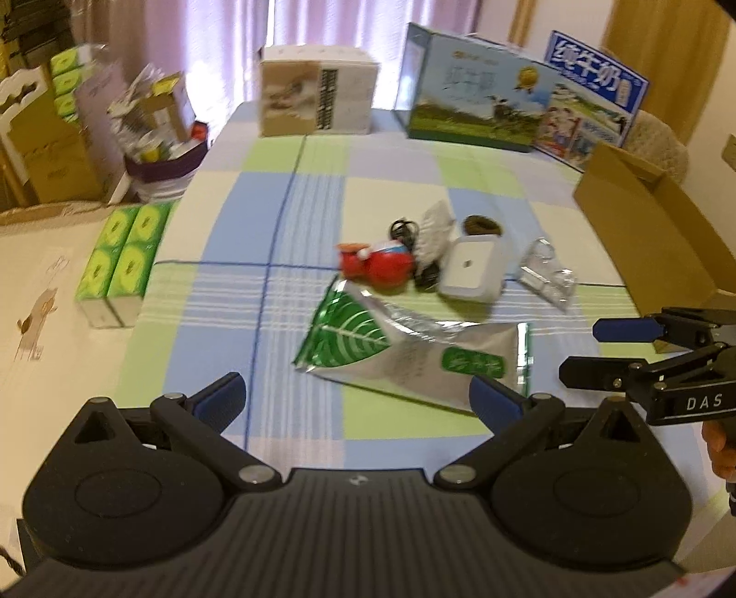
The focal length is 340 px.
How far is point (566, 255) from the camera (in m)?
0.42
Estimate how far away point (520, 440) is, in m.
0.07
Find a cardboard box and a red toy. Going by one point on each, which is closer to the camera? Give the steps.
Cardboard box: pixel (313, 88), depth ≈ 45.4 cm
Red toy: pixel (387, 264), depth ≈ 31.4 cm
Comparison: 31.4 < 45.4
Closer: red toy
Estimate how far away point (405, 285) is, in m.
0.35
